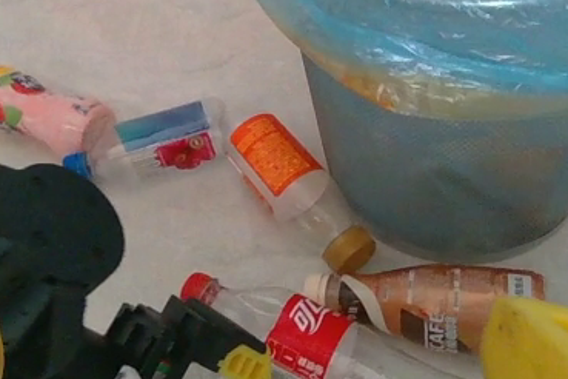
If each half of the frame held a separate inventory, which half's inventory, right or left, would contain the grey bin at 471,102? right
Would the grey bin at 471,102 have to move rightward in the picture to reach its centre? no
